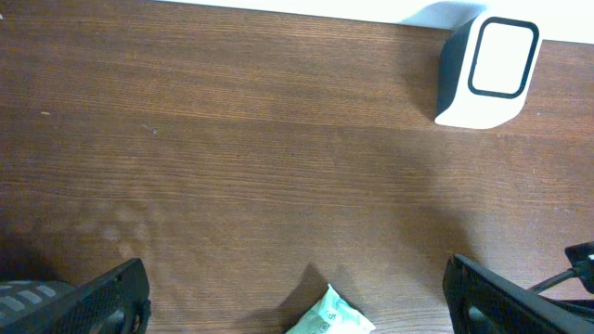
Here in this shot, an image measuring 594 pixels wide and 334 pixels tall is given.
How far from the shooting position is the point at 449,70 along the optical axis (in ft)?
1.26

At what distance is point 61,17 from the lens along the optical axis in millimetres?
373

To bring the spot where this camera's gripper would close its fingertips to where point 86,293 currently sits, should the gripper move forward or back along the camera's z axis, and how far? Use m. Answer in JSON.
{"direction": "back", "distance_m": 0.026}

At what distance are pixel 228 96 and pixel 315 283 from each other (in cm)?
26.2

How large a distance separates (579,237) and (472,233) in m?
0.17

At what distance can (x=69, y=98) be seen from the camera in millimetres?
365

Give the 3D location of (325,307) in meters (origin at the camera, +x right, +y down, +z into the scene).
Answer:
(0.034, 0.165, 0.357)

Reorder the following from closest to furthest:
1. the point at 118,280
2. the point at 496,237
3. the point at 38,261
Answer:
the point at 118,280 → the point at 38,261 → the point at 496,237

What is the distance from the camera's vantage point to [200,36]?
15.41 inches

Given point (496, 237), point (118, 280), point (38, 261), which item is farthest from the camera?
point (496, 237)

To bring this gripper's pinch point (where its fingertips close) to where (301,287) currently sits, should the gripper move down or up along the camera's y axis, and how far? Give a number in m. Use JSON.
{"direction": "down", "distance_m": 0.115}

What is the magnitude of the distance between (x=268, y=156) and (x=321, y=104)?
0.326 feet

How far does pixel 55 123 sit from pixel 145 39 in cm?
15.0

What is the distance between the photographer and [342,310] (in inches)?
14.08

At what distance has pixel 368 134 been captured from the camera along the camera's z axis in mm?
406

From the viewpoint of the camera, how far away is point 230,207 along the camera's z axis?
37.6 cm

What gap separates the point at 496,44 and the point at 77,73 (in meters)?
0.50

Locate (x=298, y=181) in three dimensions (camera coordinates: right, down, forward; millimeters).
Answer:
(2, 17, 389)

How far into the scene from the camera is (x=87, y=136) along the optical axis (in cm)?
36.4

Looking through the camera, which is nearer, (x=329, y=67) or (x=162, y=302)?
(x=162, y=302)

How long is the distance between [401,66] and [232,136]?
254mm

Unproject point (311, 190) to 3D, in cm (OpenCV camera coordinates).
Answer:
(1.9, 2.9, 39.0)

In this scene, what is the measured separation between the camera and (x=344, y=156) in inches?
15.72

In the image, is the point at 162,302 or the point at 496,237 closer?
the point at 162,302

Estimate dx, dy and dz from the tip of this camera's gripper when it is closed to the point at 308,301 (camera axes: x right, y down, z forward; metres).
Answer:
(0.016, 0.132, 0.281)

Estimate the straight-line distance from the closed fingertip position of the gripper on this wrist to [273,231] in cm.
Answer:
28.9
